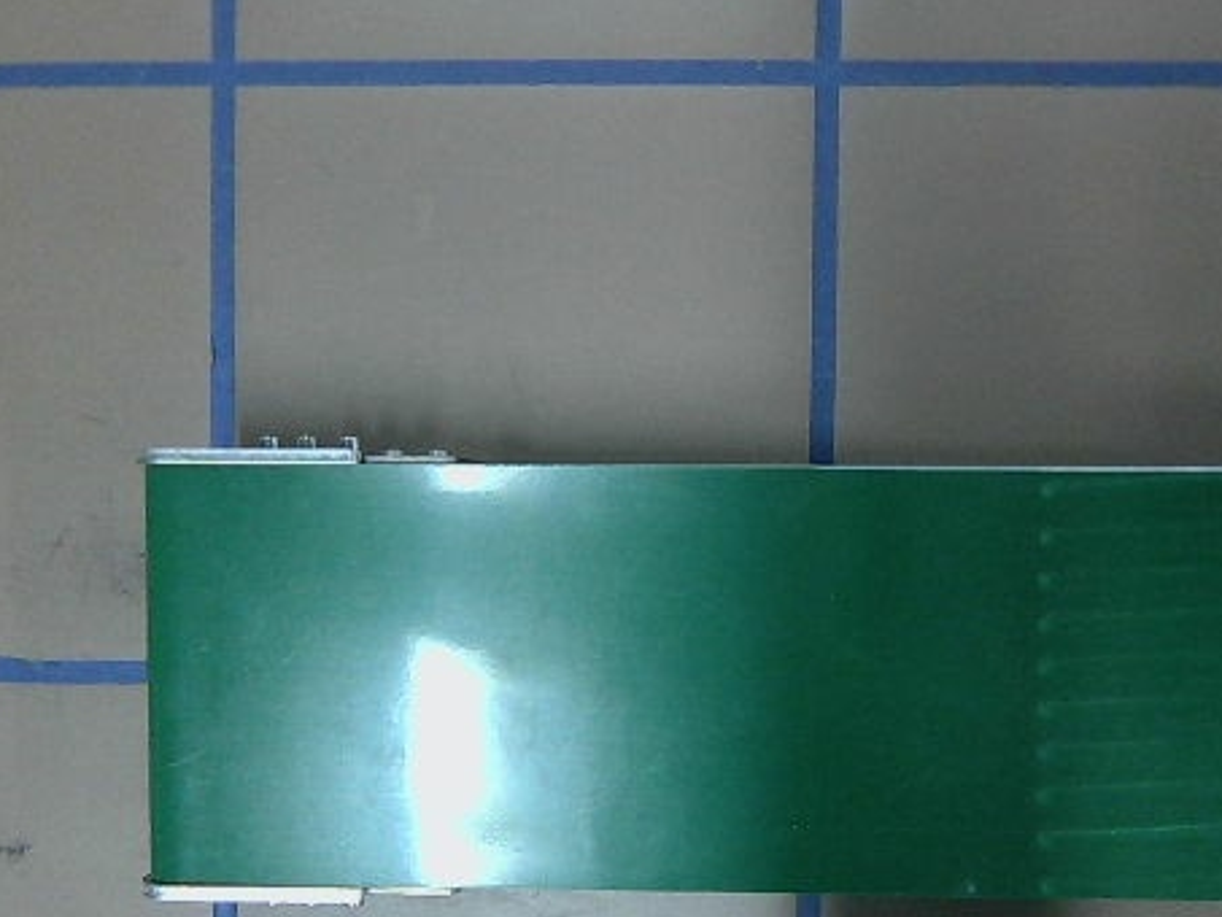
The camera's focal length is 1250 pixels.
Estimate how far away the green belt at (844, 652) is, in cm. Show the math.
Physical size ≈ 14.6 cm
Opposite edges: (842, 891), (846, 470)
Size in pixels = √((846 − 842)² + (891 − 470)²) = 421 px
Depth = focal length × physical size / size in pixels = 1250 × 14.6 / 421 = 43.3 cm
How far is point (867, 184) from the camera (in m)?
0.493
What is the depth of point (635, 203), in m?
0.497
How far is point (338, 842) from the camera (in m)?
0.443
